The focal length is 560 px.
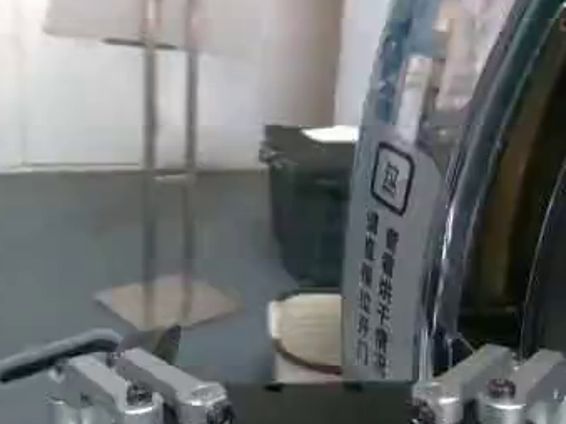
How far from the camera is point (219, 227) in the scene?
2.223 meters

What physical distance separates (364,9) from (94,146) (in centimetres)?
191.4

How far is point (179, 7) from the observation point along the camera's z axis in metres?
1.336

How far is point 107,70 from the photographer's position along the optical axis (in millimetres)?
3045

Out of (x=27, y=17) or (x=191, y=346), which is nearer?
(x=191, y=346)

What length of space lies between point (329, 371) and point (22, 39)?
2762 millimetres

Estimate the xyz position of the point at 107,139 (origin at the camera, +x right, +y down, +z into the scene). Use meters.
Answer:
(-1.002, -0.415, 3.139)

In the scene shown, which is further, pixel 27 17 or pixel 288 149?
pixel 27 17

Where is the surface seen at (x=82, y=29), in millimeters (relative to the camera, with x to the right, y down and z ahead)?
(-454, -413, 1235)

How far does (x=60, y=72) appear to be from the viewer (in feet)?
9.708

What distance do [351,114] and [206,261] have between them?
0.712 metres

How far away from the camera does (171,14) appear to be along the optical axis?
52.34 inches

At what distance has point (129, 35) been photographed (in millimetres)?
1290

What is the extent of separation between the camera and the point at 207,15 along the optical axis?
1.399 metres

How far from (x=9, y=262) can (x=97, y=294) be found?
0.402 metres

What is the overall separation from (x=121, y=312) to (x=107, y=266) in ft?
1.231

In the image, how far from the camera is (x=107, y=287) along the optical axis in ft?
5.113

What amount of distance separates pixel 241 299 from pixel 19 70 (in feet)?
6.909

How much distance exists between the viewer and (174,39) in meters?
1.359

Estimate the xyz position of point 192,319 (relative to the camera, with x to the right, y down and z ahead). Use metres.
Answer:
(-0.224, 0.266, 1.374)
